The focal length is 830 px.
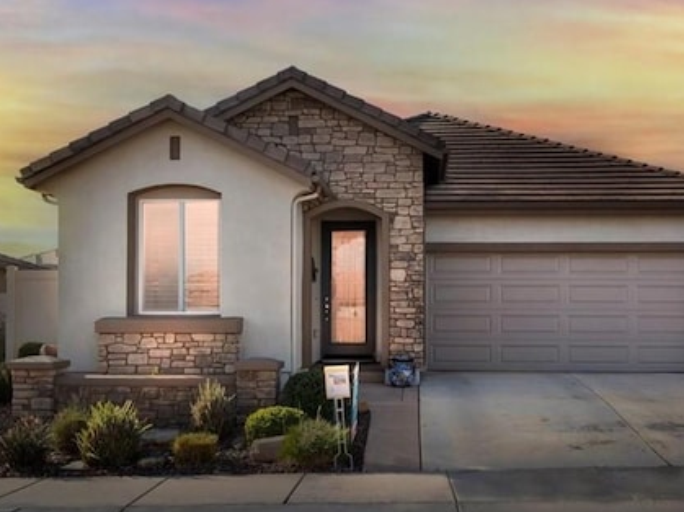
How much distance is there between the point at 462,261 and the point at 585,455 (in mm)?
6838

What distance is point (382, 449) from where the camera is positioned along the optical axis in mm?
10265

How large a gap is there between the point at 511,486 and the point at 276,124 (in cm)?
884

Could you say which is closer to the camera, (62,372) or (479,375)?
(62,372)

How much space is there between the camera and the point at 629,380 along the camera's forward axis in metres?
14.7

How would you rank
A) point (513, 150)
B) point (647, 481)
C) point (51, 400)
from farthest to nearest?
1. point (513, 150)
2. point (51, 400)
3. point (647, 481)

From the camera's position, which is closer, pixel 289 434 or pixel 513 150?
pixel 289 434

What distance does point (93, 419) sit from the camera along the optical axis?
10040mm

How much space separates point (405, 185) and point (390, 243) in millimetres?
1095

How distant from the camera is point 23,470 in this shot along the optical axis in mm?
9722

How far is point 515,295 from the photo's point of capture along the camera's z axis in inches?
633

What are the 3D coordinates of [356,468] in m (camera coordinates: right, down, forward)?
(0.17, 2.46, 9.48)

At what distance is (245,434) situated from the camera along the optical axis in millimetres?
10634

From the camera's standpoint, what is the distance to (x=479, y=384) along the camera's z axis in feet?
47.4

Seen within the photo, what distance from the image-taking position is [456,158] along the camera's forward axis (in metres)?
17.9

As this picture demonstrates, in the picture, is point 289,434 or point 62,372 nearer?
point 289,434

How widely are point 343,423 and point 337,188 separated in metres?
5.49

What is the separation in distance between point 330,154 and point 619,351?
22.1ft

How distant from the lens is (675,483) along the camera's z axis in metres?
8.57

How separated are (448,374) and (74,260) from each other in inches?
275

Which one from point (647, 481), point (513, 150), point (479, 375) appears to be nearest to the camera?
point (647, 481)

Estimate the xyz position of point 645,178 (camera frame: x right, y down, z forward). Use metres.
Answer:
(6.11, -1.56, 16.51)

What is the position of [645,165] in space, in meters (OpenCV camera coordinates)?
(6.35, -1.90, 17.15)
